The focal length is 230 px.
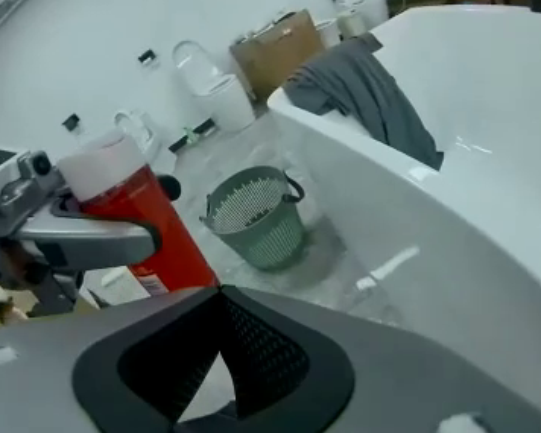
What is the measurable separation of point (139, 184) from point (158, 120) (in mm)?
2542

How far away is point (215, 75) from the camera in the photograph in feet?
6.339

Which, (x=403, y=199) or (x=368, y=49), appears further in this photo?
(x=368, y=49)

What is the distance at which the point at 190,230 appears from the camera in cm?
134.0

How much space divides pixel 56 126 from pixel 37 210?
9.292 ft

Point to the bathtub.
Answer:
[496, 160]

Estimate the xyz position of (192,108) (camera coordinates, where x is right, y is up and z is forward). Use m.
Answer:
(-0.847, 1.190, 2.239)

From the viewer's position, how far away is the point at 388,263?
1.677ft

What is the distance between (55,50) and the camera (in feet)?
4.178

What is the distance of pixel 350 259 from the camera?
0.833m

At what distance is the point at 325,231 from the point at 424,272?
0.600 m

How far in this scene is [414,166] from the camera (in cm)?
25.7

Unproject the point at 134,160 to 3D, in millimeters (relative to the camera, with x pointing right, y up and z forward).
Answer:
(-85, 34, 124)

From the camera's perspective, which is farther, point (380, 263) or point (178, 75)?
point (178, 75)

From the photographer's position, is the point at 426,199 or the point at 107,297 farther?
the point at 107,297

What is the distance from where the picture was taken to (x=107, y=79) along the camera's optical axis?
1691mm

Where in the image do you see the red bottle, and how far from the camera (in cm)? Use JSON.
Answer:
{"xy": [169, 237], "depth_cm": 15.9}

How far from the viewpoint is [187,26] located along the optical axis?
172.0 cm

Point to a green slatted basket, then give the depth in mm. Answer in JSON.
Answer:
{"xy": [253, 213], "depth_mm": 1034}

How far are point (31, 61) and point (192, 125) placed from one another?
198.1 centimetres
